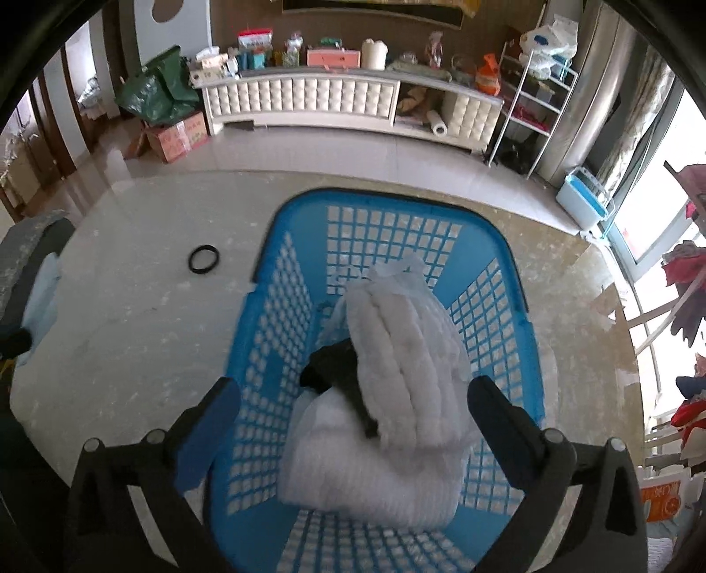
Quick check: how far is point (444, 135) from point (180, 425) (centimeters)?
158.2 centimeters
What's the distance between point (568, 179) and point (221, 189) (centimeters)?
168.6 centimeters
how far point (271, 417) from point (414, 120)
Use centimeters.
157.4 centimeters
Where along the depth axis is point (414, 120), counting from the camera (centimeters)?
123.5 centimeters
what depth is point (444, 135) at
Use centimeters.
121.5 centimeters
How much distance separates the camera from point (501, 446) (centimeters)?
7.1 centimeters
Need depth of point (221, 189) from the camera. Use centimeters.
36.0 centimeters
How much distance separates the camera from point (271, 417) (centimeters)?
15.7 centimeters
